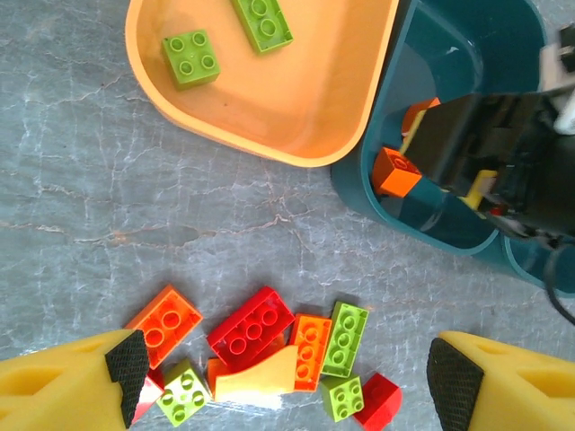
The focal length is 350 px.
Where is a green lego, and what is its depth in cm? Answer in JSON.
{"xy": [189, 53], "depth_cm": 24.4}
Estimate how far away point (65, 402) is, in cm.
6.1
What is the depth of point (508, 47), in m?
0.351
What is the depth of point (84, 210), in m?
0.243
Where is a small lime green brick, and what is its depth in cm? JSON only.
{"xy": [186, 394], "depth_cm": 25.6}
